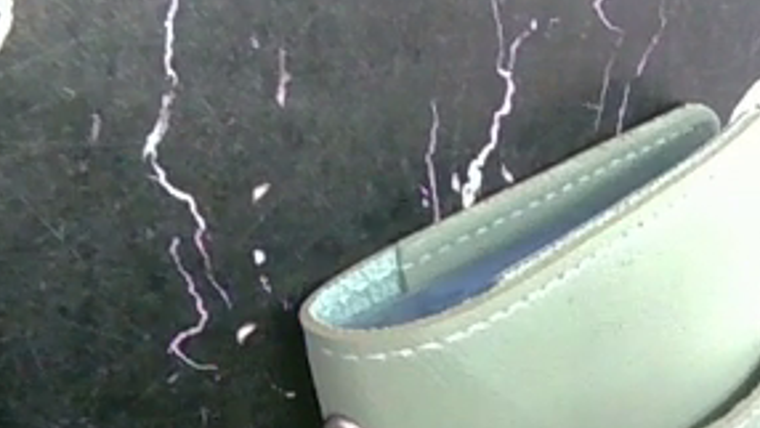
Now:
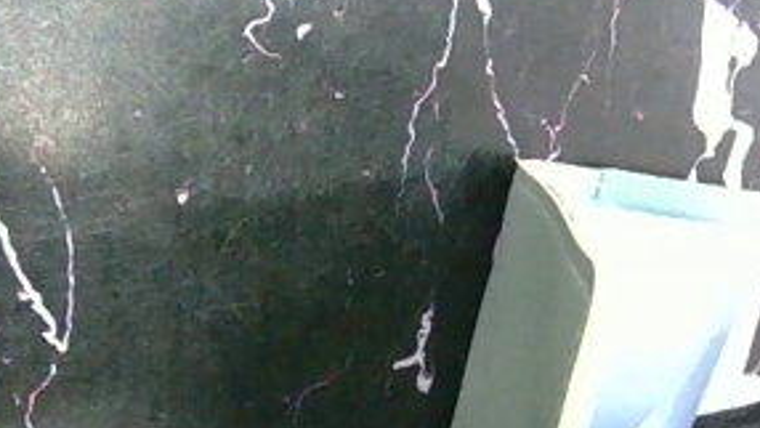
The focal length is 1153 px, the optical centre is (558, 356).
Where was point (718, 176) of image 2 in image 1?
hidden
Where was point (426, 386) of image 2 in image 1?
out of view
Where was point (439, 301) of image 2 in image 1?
out of view
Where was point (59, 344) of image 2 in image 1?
out of view
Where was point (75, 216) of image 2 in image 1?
out of view
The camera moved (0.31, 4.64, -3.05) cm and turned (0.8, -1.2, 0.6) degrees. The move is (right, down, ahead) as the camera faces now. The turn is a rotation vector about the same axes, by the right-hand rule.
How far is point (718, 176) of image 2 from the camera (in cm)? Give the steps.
Match in image 1: hidden, so can't triangulate
Depth by eye ≈ 24.1 cm
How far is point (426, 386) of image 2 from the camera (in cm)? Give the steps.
Match in image 1: out of view, so can't triangulate
Depth by eye ≈ 20.6 cm
